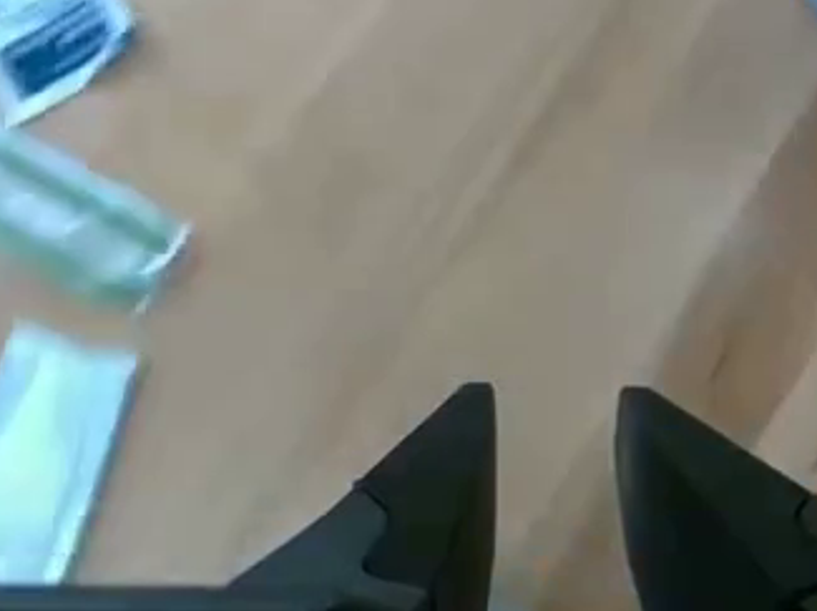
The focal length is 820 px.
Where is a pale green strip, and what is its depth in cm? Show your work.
Location: (43, 209)
Endpoints: (16, 258), (71, 156)
Size in the image = sqrt((71 - 16)^2 + (258 - 156)^2) = 116 px
Actual size ≈ 3.6 cm
Distance from the camera = focal length * actual size / size in the image = 820 * 3.6 / 116 = 25.4 cm
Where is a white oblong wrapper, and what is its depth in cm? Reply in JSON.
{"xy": [36, 448], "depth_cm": 24.4}
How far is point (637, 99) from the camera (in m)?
0.270
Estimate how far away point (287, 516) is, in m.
0.245
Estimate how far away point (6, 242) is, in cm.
25.4
